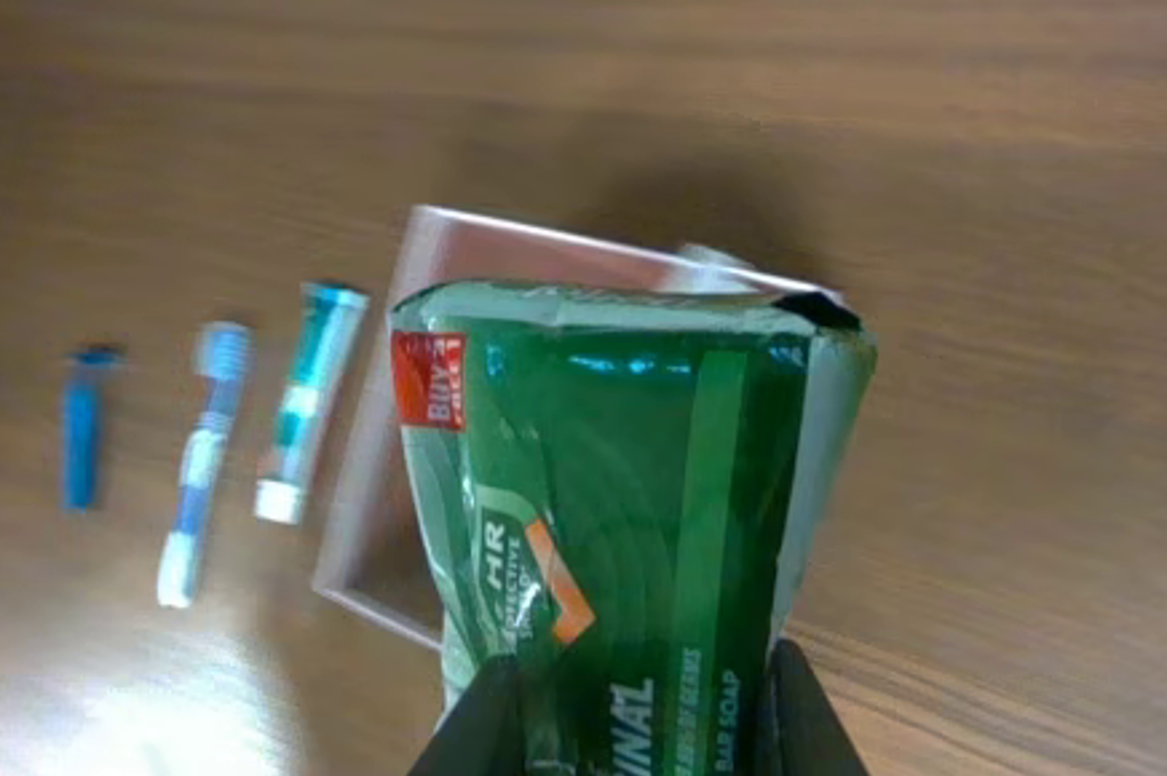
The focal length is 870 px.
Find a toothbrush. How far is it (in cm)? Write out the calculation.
Pixel: (220, 349)
Edges: (180, 606), (228, 321)
Apparent size = sqrt((228 - 180)^2 + (606 - 321)^2) = 289 px
Actual size: about 19.1 cm
Distance from the camera = focal length * actual size / apparent size = 870 * 19.1 / 289 = 57.5 cm
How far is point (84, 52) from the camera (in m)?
0.670
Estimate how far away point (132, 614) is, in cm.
58.9
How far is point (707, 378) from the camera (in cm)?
7.5
